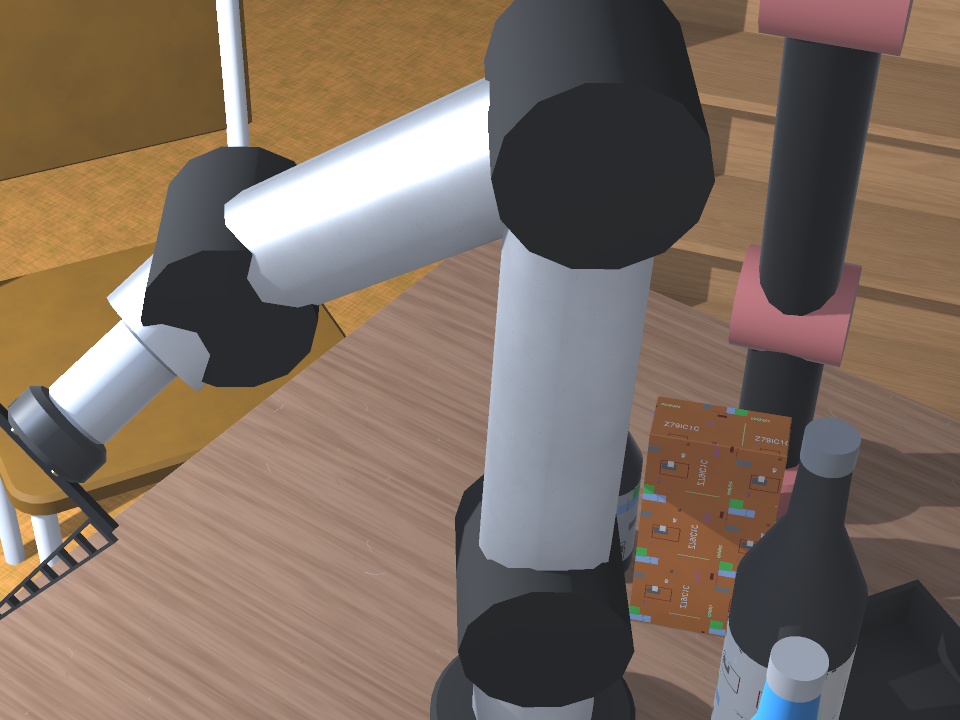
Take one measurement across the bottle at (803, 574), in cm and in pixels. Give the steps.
Actual size ≈ 7.2 cm
Edges: (739, 563), (866, 585)
Size in pixels = √((866 − 739)² + (585 − 563)²) = 129 px
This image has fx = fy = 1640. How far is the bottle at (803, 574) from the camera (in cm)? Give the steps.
Distance from the camera = focal length × actual size / size in pixels = 1640 × 7.2 / 129 = 91.5 cm
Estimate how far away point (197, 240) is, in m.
0.933
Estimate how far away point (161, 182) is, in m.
3.096
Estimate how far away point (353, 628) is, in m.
1.162
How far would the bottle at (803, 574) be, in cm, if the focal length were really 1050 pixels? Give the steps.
Distance from the camera = focal length × actual size / size in pixels = 1050 × 7.2 / 129 = 58.6 cm
